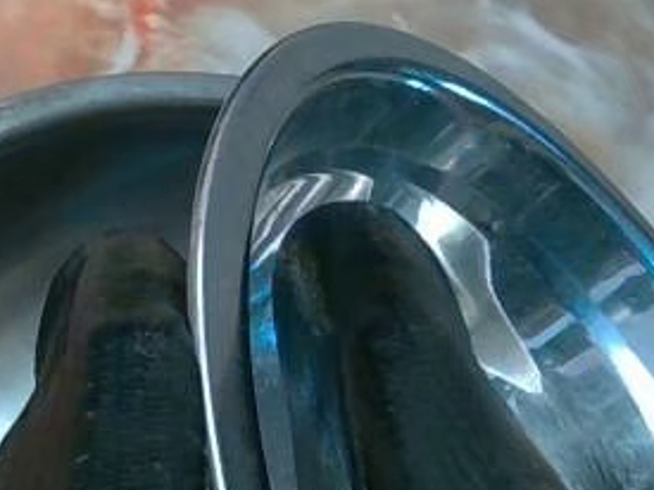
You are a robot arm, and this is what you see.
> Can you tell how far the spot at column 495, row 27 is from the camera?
0.302 meters.
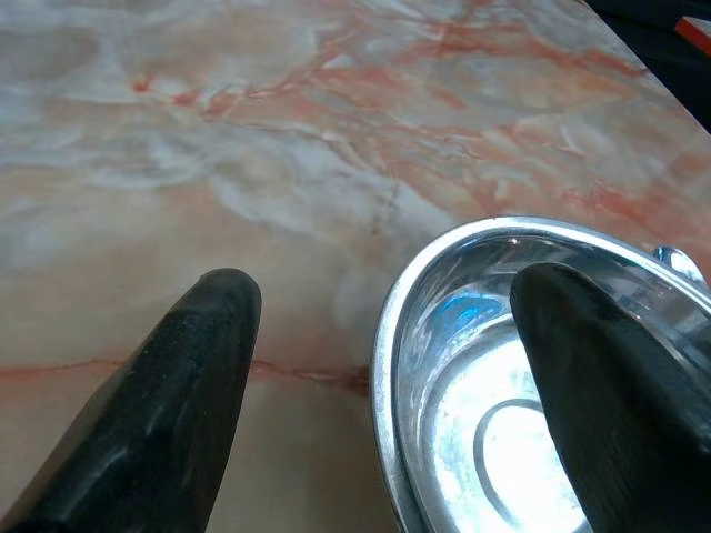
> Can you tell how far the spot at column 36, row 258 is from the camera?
0.160 meters.
